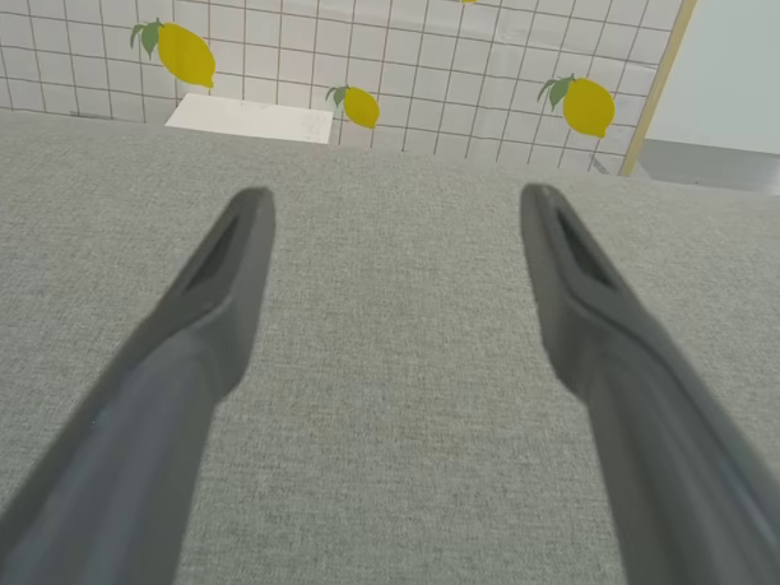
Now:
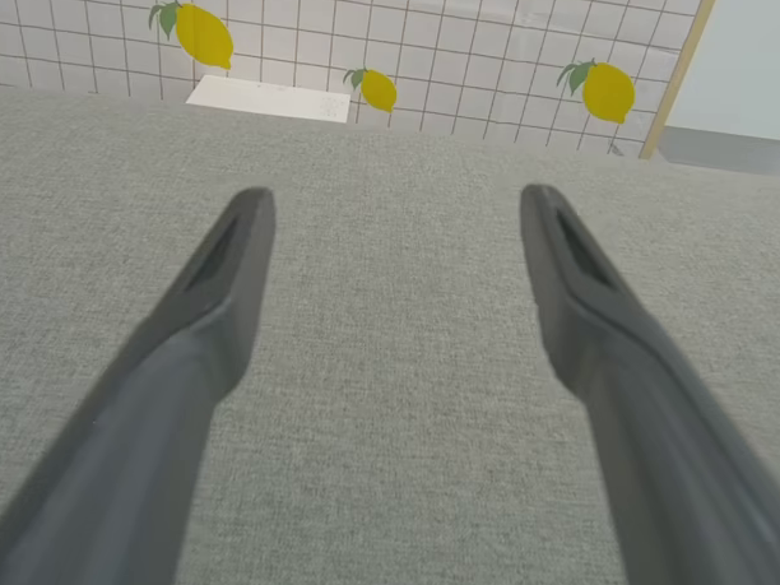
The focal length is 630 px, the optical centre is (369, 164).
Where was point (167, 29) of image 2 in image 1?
[149, 49]
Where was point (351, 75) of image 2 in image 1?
[333, 93]
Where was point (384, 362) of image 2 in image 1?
[352, 386]
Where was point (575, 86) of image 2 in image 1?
[555, 101]
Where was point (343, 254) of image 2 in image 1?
[314, 277]
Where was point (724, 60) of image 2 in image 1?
[702, 73]
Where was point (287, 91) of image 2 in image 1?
[269, 108]
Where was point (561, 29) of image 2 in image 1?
[540, 46]
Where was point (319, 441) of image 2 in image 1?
[285, 468]
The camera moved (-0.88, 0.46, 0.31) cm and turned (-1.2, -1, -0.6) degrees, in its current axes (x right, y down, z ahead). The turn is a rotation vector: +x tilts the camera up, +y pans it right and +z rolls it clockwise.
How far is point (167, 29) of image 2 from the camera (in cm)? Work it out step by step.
In image 1: (149, 49)
Lens distortion: small
Without the rotation = (149, 49) rotated by (1.2, 1, 0.6) degrees = (162, 34)
Parallax in x = 162 − 167 = -5 px, too small to triangulate
Depth ≈ 85.1 cm
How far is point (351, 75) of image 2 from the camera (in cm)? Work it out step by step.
In image 1: (333, 93)
Lens distortion: small
Without the rotation = (333, 93) rotated by (1.2, 1, 0.6) degrees = (345, 79)
Parallax in x = 345 − 351 = -6 px, too small to triangulate
Depth ≈ 87.3 cm
